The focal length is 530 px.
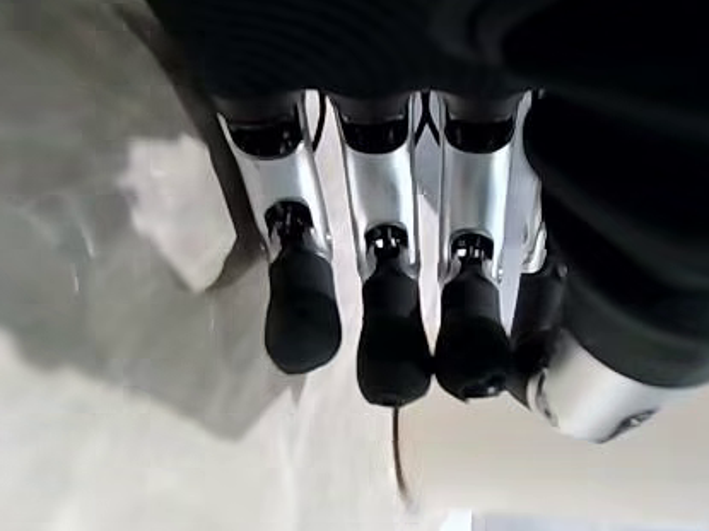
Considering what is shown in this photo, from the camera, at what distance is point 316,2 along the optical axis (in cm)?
6.9

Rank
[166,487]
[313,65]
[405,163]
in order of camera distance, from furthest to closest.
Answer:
[405,163]
[166,487]
[313,65]

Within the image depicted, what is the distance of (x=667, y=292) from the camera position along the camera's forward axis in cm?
6.2

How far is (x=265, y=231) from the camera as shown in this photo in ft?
0.456

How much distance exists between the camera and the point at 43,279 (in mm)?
93

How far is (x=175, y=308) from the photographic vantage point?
4.70 inches

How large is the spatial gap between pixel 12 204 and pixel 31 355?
0.076ft

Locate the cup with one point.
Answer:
(595, 461)

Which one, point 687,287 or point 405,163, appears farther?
point 405,163

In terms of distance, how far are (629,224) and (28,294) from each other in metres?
0.088

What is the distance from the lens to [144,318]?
112 millimetres

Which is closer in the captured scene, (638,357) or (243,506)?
(638,357)

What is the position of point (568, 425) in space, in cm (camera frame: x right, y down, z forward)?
(4.7, 3.5, 11.0)

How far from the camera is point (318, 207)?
0.461 ft

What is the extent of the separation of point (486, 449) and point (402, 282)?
5.45 inches

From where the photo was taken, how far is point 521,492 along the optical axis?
0.788 ft

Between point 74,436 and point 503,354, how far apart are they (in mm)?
87

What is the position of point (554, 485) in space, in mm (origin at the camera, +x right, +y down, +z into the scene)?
(93, 103, 232)
